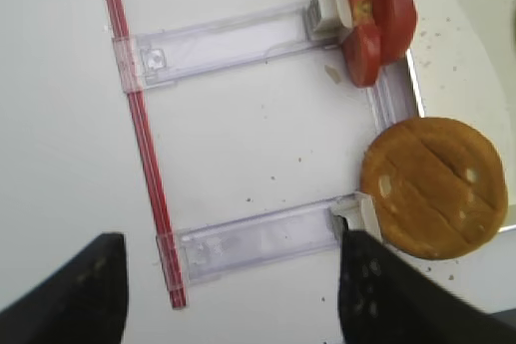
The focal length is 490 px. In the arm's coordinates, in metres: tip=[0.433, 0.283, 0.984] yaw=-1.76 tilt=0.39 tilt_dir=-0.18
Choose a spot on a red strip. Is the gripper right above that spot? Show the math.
Red strip: at (153, 164)
Where the gripper would land: (231, 198)
Error right in the image ≈ -0.055 m
Error up in the image ≈ 0.024 m
Image right, in the arm's axes = (cos(yaw), sin(yaw)) = (cos(-1.76), sin(-1.76)) = (-0.188, -0.982)
Image up, in the arm's axes = (-sin(yaw), cos(yaw)) = (0.982, -0.188)
Move = error right · image right + error up · image up = -0.055 · (-0.188, -0.982) + 0.024 · (0.982, -0.188) = (0.034, 0.049) m
Goal = tip + move = (0.433, 0.283) + (0.034, 0.049) = (0.467, 0.332) m
Distance to move = √(0.034² + 0.049²) = 0.060 m
Lined up (within 0.02 m)? 0.060 ≥ 0.02, so no
